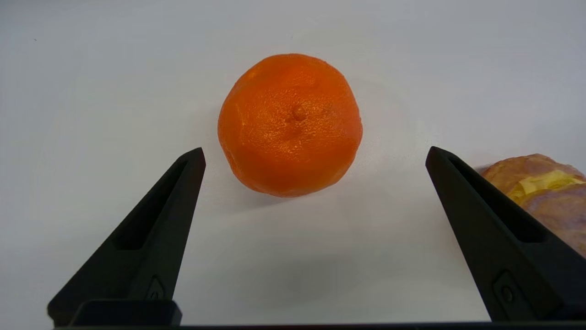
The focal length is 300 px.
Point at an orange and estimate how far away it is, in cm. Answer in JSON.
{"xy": [290, 123], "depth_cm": 13.0}
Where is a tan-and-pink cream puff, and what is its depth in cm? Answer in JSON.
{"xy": [540, 192], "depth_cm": 15.5}
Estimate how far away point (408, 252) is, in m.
0.198
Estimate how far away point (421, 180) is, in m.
0.202
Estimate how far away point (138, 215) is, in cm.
8.4
